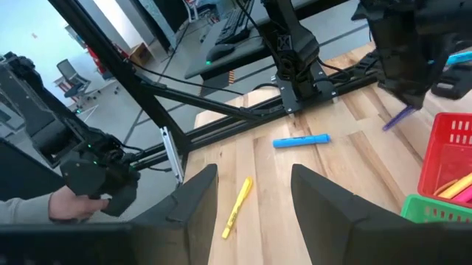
Input: Would the lens need a longer focus distance for the blue marker @ x=317, y=139 than for the pink marker @ x=464, y=196?
Output: Yes
Input: Does nudging the pink marker @ x=464, y=196 toward the right edge of the picture mean closing in on the blue marker @ x=317, y=139 sideways?
Output: No
Input: If someone said the blue marker @ x=317, y=139 is to the right of the pink marker @ x=464, y=196 in this photo, would they be wrong?
Output: Yes
Input: Is a left pan the correct fix for the purple marker @ x=408, y=110 being off-centre?
Output: No
Input: If a gradient fades the image to black at its bottom edge, which of the pink marker @ x=464, y=196 or the purple marker @ x=408, y=110 would be dimmed more?
Output: The pink marker
Input: Which way, left or right, would I slide the gripper in a photo edit to move it toward the purple marker @ x=408, y=110?
Output: Right
